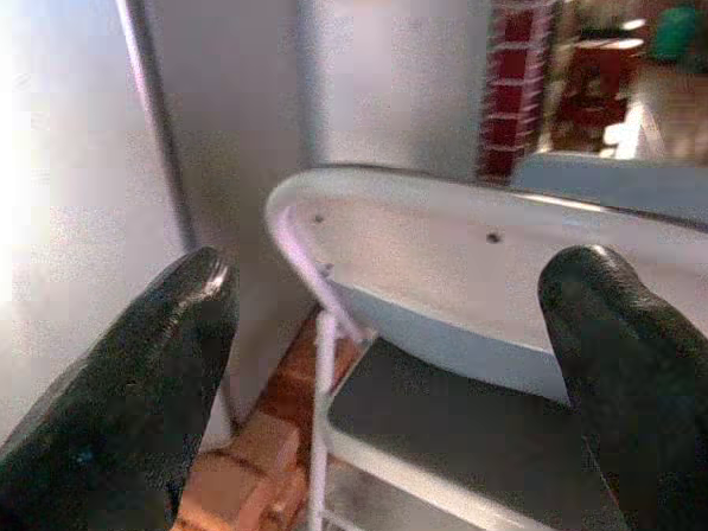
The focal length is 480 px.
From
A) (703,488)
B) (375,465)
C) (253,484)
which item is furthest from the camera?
(253,484)

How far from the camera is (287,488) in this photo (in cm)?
79.8

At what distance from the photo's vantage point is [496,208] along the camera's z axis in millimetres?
263

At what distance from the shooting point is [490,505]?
47.3cm

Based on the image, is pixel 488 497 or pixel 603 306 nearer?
pixel 603 306

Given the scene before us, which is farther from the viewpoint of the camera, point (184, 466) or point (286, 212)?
point (286, 212)

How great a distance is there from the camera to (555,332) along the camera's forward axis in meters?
0.096

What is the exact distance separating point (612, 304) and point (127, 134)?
0.500 m

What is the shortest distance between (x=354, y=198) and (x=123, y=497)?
10.55 inches

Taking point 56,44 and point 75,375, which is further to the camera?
point 56,44

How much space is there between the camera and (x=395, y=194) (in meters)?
0.290

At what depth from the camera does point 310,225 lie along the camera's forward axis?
39.7 cm

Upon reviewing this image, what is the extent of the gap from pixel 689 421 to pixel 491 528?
481 mm

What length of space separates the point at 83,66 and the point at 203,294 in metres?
0.464

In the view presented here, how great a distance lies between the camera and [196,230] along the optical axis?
0.595m

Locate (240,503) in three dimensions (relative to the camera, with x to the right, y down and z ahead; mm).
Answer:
(-168, 352, 715)

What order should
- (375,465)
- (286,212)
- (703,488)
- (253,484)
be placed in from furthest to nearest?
(253,484) > (375,465) > (286,212) > (703,488)

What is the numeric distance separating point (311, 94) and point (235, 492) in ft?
2.183

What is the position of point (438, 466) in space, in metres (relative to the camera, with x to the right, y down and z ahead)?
(0.089, 0.213, 0.512)

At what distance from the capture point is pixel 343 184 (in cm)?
31.3

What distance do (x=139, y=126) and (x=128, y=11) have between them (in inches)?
4.05

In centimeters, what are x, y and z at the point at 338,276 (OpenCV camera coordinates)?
(-1.5, 1.1, 45.8)

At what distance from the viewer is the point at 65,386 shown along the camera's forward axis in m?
0.061
